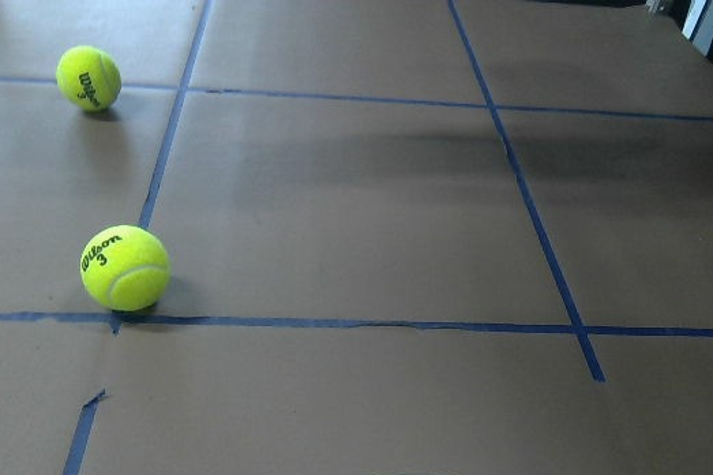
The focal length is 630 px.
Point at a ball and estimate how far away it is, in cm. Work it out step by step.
Position in the image: (123, 262)
Opposite edges: (81, 268), (169, 268)
Span in pixels = 169 - 81 = 88 px
Physical span ~ 6.6 cm
Depth = focal length * physical span / span in pixels = 630 * 6.6 / 88 = 47.2 cm
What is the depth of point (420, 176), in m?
0.71
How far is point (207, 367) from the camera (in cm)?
49.6
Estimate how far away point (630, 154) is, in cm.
78.8
